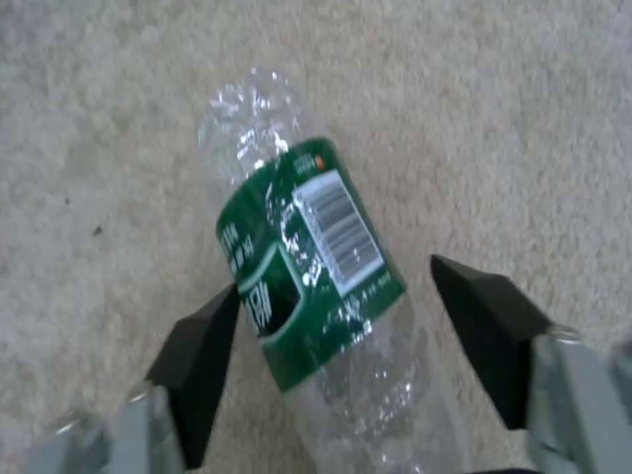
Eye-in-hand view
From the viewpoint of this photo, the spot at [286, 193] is 3.6 in away.
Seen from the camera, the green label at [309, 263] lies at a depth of 3.5 in.
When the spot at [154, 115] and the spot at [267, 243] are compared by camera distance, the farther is the spot at [154, 115].
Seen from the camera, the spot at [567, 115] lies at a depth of 6.6 in.
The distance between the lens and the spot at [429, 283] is 5.7 in.
